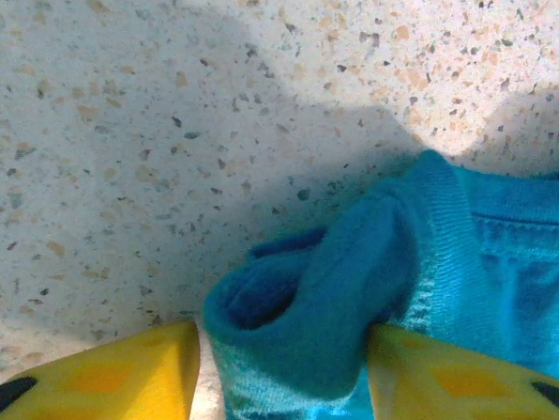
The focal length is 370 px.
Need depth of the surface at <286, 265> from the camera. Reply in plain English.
Its depth is about 8.4 centimetres.
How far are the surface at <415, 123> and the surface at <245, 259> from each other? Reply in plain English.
My estimate is 6.0 centimetres.
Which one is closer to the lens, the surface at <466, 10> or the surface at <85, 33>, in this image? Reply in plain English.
The nearer one is the surface at <85, 33>.
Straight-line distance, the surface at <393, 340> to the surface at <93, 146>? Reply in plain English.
Roughly 7.7 centimetres.
